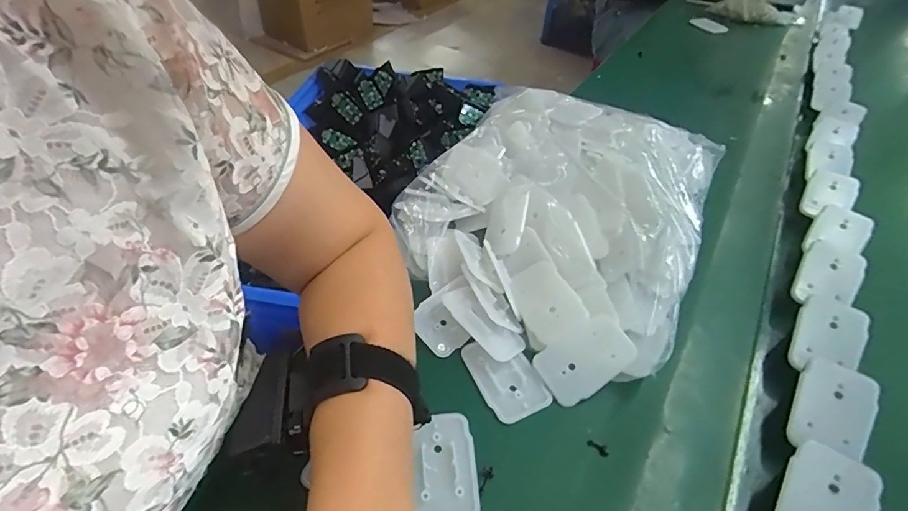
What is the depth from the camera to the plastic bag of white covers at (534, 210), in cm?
46.9
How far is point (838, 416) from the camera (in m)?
0.310
